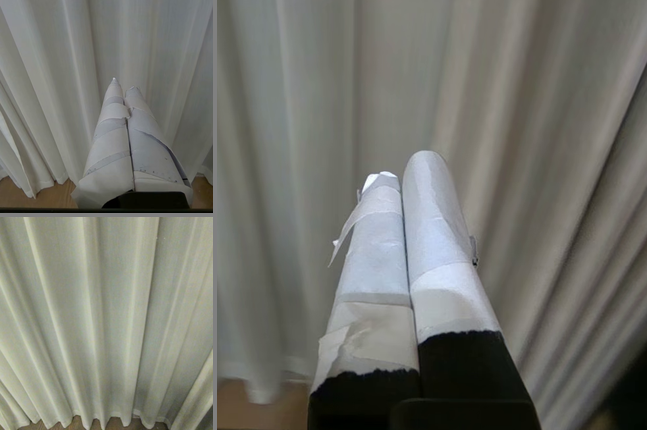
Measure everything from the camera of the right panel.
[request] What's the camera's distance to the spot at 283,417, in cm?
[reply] 110.7 centimeters
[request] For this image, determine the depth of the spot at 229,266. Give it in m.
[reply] 0.735 meters
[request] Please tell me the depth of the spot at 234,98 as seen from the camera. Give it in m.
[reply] 0.575 meters
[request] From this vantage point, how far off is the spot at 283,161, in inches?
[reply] 26.0 inches
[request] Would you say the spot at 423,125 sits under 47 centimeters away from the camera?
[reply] no
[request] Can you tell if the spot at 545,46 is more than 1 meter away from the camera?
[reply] no
